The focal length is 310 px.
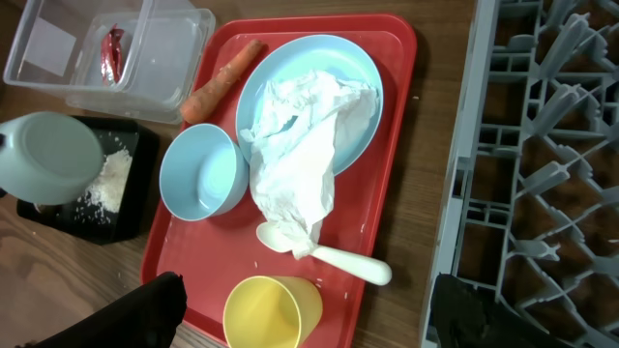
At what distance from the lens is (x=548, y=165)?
20.6 cm

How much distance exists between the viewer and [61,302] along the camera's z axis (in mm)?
502

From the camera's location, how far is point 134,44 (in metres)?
0.388

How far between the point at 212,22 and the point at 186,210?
0.949 feet

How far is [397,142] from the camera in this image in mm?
319

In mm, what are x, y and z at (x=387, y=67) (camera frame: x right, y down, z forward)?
(91, -120, 353)

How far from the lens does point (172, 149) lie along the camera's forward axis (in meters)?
0.404

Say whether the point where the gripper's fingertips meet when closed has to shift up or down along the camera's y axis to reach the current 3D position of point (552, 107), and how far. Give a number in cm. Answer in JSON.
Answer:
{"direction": "up", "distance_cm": 8.2}

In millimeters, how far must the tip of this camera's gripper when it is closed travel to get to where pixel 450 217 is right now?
150

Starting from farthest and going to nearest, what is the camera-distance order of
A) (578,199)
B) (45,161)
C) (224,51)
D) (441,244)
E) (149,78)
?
(224,51) > (149,78) > (45,161) > (578,199) > (441,244)

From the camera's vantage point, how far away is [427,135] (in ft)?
1.065

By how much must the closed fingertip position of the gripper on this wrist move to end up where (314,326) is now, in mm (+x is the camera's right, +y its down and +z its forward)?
(8, 111, 202)

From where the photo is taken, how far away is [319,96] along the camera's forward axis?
0.359 meters

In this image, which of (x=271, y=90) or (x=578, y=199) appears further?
(x=271, y=90)

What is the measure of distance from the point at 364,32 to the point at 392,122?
0.123 metres

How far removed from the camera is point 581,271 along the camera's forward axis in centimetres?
24.7

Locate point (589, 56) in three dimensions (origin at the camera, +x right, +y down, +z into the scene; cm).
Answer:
(24.6, -10.1, 27.0)

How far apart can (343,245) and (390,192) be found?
7.4cm

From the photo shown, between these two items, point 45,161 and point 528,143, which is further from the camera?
point 45,161

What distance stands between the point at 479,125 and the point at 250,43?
315 mm

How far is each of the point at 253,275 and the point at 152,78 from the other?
0.295 m

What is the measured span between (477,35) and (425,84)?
11.0 centimetres

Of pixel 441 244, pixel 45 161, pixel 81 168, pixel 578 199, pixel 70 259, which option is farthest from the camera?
pixel 70 259

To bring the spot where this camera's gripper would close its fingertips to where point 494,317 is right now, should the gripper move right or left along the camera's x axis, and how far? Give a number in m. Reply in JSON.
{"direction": "right", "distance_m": 0.040}

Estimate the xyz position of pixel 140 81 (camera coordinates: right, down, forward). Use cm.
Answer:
(-21.7, -12.0, 40.9)

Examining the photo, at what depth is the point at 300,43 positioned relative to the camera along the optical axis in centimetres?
38.6
